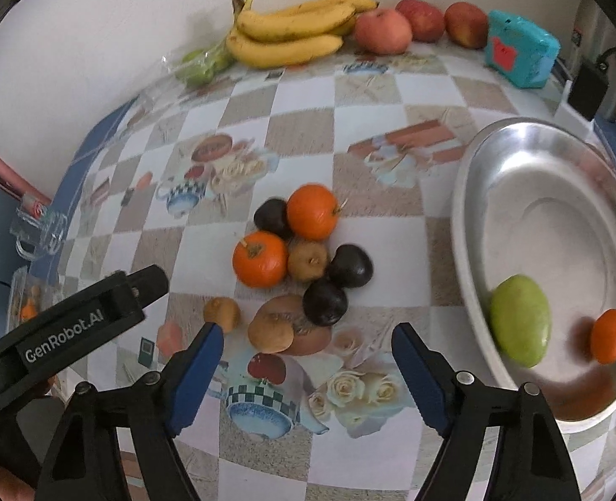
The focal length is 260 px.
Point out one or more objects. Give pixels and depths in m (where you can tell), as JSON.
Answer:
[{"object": "teal box", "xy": [519, 52]}, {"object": "charger block", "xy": [586, 90]}, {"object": "green mango", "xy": [521, 319], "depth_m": 0.096}, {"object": "small orange", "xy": [609, 335]}, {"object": "steel bowl", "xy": [470, 203], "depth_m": 0.136}]

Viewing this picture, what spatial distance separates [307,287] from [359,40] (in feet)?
0.98

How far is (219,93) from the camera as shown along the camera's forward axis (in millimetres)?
289

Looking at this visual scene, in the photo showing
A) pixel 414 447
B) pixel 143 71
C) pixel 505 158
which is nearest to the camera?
pixel 414 447

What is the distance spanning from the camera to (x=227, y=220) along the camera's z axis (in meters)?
0.20

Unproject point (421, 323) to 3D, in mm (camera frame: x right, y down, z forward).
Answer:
(68, 43, 139)

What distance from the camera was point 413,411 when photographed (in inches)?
4.74

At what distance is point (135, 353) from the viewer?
0.18 meters

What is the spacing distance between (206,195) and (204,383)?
180mm

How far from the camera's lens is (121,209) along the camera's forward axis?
26.0 cm

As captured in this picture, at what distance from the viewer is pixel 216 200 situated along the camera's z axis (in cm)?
21.5

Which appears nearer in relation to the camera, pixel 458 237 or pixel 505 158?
pixel 458 237

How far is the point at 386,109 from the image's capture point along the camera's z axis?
205 mm

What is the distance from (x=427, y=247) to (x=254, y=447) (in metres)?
0.18

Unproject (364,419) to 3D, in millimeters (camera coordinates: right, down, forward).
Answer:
(34, 99, 126)

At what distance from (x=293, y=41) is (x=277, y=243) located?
27.8 cm

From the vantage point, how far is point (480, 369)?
118mm

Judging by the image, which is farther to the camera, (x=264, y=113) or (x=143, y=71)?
(x=143, y=71)
